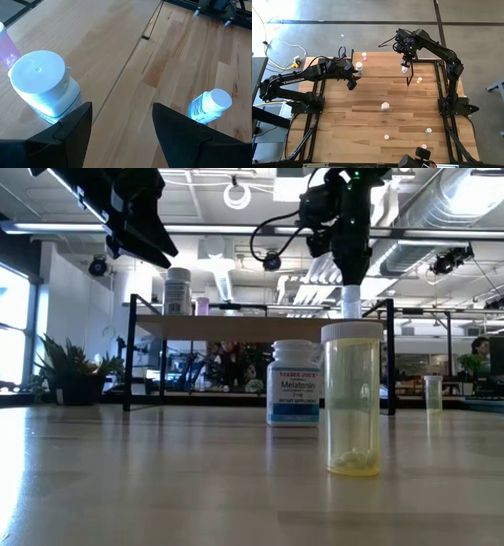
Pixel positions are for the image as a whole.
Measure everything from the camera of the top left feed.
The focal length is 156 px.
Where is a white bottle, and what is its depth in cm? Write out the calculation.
Pixel: (43, 86)
Opposite edges: (25, 102), (68, 66)
Size in pixels = sqrt((68 - 25)^2 + (102 - 66)^2) = 56 px
Physical size ≈ 3.9 cm
Depth = focal length * physical size / size in pixels = 156 * 3.9 / 56 = 10.9 cm
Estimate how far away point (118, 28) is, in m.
0.263
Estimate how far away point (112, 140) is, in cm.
31.3
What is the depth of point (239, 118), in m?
0.354
